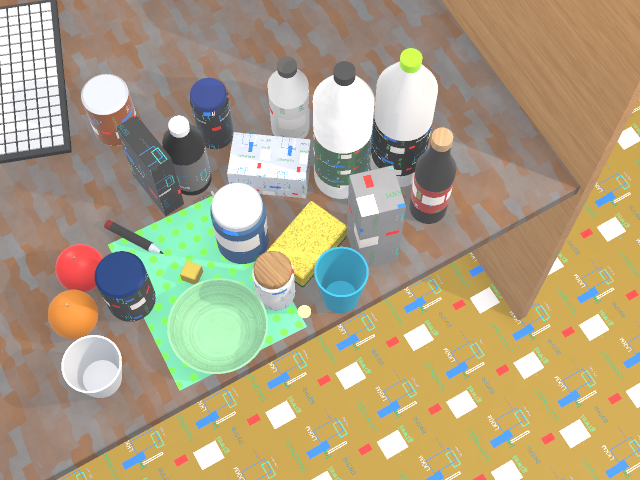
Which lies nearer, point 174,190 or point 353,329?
point 174,190

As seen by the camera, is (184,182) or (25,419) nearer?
(25,419)

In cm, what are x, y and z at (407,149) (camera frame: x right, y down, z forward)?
(13.1, -13.6, 160.9)

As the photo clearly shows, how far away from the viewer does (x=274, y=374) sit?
2.262 m

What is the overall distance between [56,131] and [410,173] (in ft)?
1.906

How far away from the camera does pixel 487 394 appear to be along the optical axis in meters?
2.243

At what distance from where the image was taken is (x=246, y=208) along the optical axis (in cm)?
156.2

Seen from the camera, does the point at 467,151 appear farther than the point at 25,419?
Yes

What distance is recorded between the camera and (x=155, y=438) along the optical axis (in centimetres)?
220.9

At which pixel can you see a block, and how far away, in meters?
[191, 272], 1.642 meters

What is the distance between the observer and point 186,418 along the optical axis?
2226 mm

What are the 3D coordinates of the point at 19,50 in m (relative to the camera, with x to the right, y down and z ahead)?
(-0.508, -0.320, 1.813)

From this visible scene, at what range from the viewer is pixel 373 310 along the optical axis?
7.605 ft

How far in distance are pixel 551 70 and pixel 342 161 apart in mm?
348

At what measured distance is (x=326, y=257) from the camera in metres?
1.580

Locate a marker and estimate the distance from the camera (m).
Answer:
(131, 236), 1.677 m

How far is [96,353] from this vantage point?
159.1cm

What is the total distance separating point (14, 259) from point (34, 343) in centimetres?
14.5

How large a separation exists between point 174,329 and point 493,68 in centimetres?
69.5
